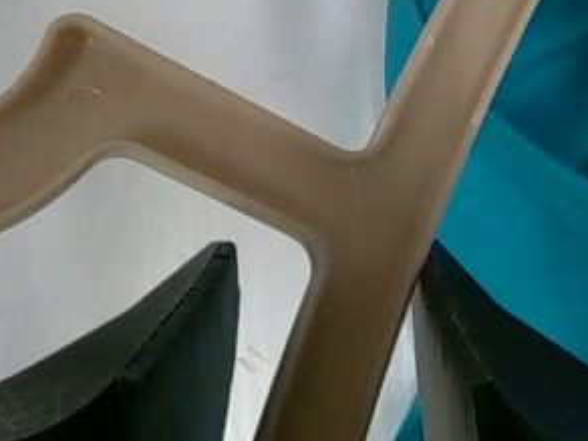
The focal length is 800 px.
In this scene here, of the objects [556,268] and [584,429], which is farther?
[556,268]

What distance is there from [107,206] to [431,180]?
0.499 feet

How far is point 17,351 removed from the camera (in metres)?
0.263

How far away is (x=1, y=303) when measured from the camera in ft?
0.866

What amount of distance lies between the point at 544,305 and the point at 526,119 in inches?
2.18

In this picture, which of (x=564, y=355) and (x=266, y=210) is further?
(x=266, y=210)

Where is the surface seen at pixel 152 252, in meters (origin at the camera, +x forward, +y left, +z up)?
(0.254, 0.044, -0.010)

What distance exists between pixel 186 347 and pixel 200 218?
15.0 cm

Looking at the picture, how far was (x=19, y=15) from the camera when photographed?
0.263 metres

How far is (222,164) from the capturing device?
0.410ft

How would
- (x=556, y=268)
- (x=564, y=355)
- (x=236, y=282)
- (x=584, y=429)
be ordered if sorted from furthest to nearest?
(x=556, y=268), (x=236, y=282), (x=564, y=355), (x=584, y=429)

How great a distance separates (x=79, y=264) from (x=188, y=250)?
0.118ft

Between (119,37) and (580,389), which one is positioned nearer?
(580,389)

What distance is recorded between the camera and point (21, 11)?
0.263 metres

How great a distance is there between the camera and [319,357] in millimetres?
122

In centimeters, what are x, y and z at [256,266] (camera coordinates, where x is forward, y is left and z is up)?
(24.8, 1.1, -1.4)

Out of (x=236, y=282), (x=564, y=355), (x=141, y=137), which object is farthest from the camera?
(x=236, y=282)

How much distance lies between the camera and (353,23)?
0.242 metres

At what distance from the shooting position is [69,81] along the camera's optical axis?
0.395 ft

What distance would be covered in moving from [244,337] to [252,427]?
0.090 ft

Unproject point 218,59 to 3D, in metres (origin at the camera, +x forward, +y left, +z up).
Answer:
(0.250, 0.024, 0.051)

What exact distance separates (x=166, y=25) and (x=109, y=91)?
0.139m

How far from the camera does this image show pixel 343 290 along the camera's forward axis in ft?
0.407
